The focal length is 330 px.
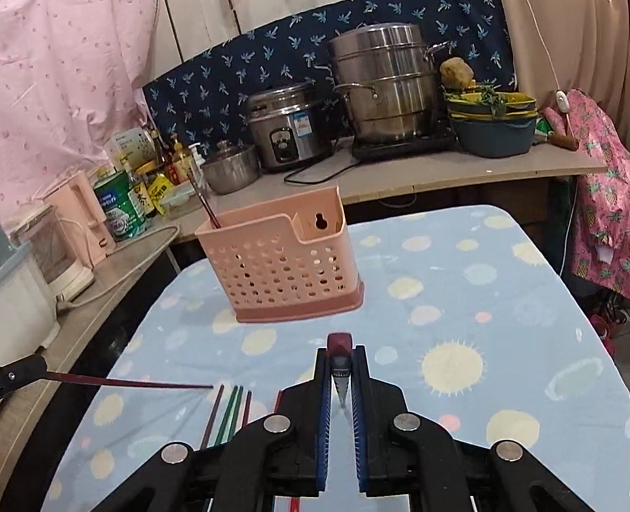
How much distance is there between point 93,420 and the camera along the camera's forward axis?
0.357m

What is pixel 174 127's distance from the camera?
126.4cm

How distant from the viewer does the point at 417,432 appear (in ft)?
0.218

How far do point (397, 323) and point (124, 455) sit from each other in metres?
0.374

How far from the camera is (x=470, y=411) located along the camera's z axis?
0.241m

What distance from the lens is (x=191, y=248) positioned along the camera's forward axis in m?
0.880

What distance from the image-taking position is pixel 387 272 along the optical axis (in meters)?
0.463

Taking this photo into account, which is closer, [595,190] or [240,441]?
[240,441]

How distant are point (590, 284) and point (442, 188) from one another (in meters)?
0.541

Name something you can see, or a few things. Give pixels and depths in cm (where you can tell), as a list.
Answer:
- pink perforated utensil holder (281, 261): 39.6 cm
- pink kettle (78, 218)
- rice cooker (286, 130): 92.5 cm

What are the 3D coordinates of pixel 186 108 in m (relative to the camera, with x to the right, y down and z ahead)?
(-0.544, -0.617, 1.211)

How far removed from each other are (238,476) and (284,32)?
1272 millimetres

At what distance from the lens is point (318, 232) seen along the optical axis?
43.5 centimetres

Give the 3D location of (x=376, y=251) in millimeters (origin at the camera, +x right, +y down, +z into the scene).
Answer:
(98, -7, 523)

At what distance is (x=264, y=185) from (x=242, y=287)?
0.581 meters

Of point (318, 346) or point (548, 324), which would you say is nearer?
point (548, 324)

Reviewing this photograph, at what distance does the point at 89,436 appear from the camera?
1.086ft

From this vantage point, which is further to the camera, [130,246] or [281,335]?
[130,246]
